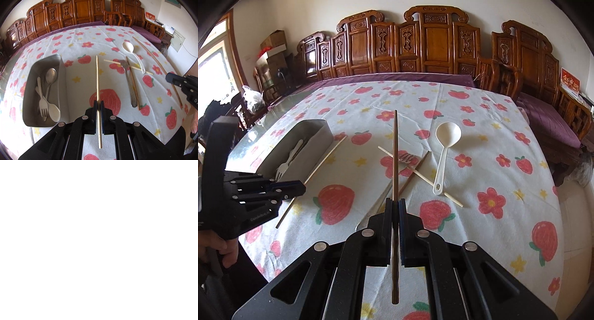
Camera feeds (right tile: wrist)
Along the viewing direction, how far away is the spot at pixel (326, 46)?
113.3 centimetres

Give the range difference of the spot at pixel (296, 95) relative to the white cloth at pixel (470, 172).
54.8 centimetres

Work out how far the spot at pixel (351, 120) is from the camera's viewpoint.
41.2 centimetres

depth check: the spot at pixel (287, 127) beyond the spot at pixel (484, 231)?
yes

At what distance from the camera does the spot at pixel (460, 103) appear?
42.5 centimetres

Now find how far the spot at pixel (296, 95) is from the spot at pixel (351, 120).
76.4 centimetres

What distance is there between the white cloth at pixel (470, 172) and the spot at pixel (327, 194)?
25.9 centimetres

